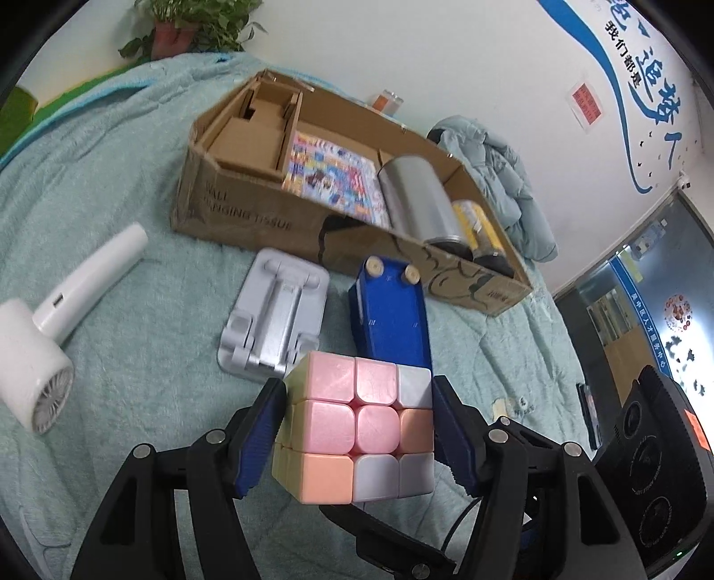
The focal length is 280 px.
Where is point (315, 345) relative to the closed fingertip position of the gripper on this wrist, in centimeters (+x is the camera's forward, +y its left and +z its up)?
(7.2, 3.1, 0.9)

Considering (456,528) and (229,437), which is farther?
(456,528)

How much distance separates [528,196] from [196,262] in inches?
30.92

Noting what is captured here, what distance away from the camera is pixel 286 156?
0.22 meters

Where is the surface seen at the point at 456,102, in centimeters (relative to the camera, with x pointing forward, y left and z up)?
(82.6, -40.5, 84.0)

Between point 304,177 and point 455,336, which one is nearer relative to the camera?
point 304,177

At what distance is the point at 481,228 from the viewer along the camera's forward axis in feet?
1.04

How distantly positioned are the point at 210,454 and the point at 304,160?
0.30 metres

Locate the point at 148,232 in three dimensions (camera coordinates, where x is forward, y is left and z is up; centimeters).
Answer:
(17.7, 17.7, 6.6)

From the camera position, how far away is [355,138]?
469mm

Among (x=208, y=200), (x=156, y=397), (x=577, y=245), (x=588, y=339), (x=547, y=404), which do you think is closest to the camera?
(x=156, y=397)

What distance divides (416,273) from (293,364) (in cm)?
12.8

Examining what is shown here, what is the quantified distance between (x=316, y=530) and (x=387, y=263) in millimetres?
207

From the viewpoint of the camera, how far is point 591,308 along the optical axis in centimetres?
188.5

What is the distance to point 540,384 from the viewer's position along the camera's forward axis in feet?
1.21

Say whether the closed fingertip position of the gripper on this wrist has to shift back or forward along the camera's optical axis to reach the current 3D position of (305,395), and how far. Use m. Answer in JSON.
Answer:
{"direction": "back", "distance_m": 0.039}

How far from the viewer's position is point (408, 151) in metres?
0.50

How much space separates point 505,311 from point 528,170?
3.866ft

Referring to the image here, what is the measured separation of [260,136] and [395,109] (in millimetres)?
809

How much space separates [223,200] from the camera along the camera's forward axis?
6.92 inches

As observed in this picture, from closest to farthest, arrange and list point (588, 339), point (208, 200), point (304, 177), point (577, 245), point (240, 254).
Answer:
point (208, 200)
point (240, 254)
point (304, 177)
point (577, 245)
point (588, 339)

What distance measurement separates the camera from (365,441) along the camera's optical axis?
0.09 metres

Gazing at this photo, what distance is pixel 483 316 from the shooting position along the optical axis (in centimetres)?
37.4

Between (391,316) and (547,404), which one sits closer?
(391,316)

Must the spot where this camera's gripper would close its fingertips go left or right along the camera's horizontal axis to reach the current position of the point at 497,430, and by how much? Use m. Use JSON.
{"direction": "right", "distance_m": 0.046}

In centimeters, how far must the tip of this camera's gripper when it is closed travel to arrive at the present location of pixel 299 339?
8.0

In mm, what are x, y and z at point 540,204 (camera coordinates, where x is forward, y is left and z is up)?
(1283, -1096, 631)
